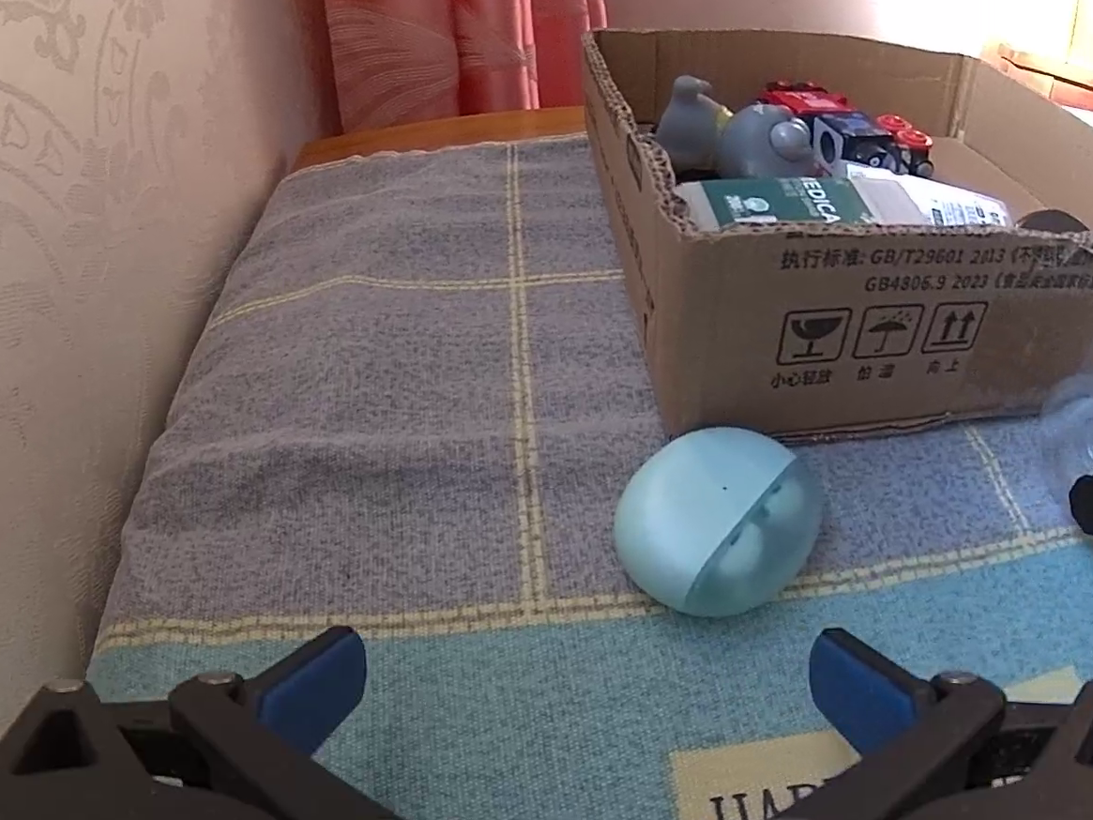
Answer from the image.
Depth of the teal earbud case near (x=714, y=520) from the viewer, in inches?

Around 7 in.

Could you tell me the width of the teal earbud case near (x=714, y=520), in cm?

Around 5 cm.

